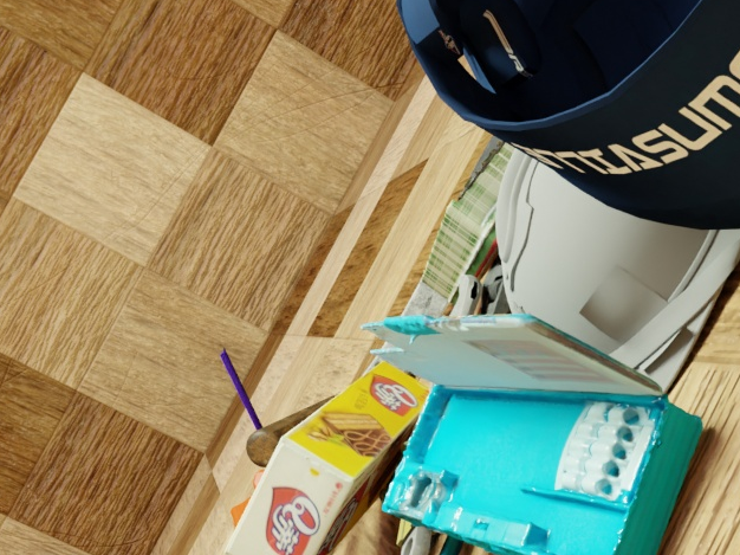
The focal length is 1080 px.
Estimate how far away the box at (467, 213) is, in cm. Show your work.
Opposite edges: (501, 145), (437, 292)
Physical size across the view ≈ 13.5 cm
Size in pixels = √((501 − 437)² + (292 − 145)²) = 160 px
Distance = focal length × physical size ÷ size in pixels = 1080 × 13.5 ÷ 160 = 91.1 cm
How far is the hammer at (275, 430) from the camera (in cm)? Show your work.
Opposite edges: (249, 456), (434, 299)
Physical size across the view ≈ 21.9 cm
Size in pixels = √((434 − 249)² + (456 − 299)²) = 243 px
Distance = focal length × physical size ÷ size in pixels = 1080 × 21.9 ÷ 243 = 97.3 cm
